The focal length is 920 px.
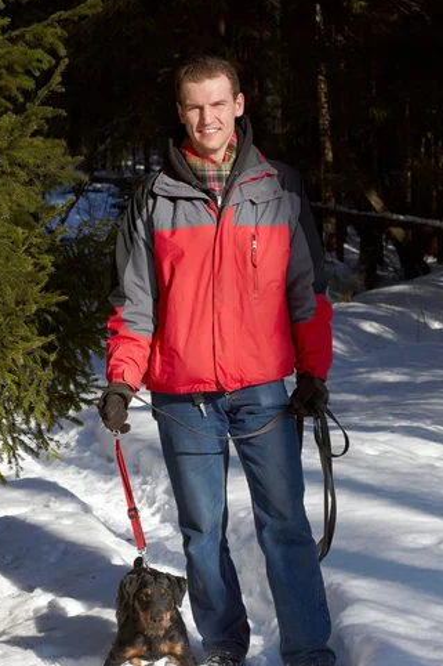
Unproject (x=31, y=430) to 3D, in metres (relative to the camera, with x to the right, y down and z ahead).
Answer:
(-1.09, 0.55, 5.23)

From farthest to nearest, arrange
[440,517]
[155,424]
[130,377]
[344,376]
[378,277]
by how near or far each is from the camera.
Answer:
1. [378,277]
2. [344,376]
3. [155,424]
4. [440,517]
5. [130,377]

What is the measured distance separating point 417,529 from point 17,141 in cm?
305

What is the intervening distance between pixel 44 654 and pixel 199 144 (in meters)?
2.49

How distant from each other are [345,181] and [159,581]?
39.3ft

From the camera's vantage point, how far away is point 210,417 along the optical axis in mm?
3768

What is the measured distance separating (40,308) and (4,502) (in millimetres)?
2209

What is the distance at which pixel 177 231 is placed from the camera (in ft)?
11.8

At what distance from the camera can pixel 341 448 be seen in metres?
7.29

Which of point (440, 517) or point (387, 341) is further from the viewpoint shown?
point (387, 341)

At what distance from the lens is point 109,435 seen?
8.53 metres

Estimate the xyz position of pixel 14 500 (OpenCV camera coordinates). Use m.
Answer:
(-1.53, 1.24, 6.77)

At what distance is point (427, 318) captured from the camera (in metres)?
15.2

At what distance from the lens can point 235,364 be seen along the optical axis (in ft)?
12.0

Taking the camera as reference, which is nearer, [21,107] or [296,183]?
[296,183]

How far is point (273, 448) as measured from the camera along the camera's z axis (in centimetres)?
374

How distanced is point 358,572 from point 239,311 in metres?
1.80

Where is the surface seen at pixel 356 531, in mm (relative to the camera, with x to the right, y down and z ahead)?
(791, 1158, 5348)

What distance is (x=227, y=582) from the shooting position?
13.2ft

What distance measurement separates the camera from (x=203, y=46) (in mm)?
13150

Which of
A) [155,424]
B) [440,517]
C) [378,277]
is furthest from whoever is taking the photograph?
[378,277]

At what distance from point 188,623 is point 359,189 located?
11833mm

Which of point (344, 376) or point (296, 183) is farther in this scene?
point (344, 376)
